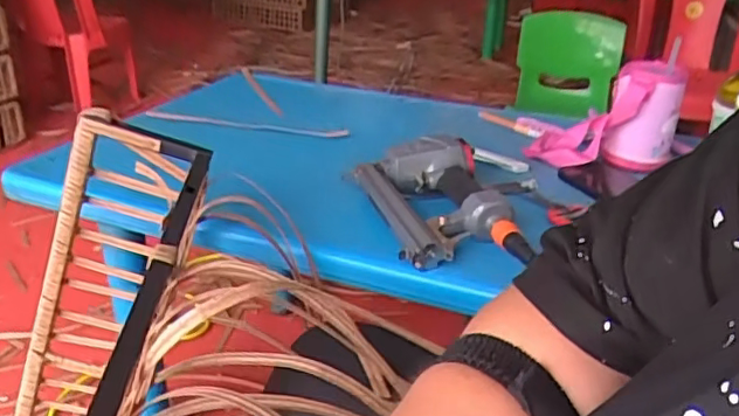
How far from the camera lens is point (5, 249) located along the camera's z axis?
1576mm

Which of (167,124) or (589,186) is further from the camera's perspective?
(167,124)

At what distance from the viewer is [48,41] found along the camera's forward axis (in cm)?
224.5

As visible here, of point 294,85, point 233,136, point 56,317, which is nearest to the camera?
point 56,317

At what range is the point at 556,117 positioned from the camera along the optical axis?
1895 millimetres

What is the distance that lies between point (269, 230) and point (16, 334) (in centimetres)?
88.4

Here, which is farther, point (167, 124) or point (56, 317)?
point (167, 124)

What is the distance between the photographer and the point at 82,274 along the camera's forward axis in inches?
29.14

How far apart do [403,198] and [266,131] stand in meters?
0.321

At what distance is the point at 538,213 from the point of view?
0.778 meters

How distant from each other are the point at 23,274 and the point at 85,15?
3.371 feet

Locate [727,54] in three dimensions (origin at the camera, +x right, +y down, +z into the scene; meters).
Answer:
(1.209, -0.519, 2.216)

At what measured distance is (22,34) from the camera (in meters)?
2.187

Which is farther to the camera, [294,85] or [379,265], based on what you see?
[294,85]

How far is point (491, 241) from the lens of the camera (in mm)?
704

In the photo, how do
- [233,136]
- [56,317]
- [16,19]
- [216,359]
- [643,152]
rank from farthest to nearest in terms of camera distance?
[16,19] > [233,136] > [643,152] > [56,317] > [216,359]

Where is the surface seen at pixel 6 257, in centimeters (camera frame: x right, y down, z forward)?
(-84.8, 11.6, 153.5)

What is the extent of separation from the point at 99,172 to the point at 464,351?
50.9cm

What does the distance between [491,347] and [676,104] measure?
2.374 ft

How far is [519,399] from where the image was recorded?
0.882 feet

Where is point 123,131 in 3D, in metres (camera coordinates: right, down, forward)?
(-0.242, -0.075, 0.646)

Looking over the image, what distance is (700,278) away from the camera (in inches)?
9.70

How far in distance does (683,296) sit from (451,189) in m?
0.568
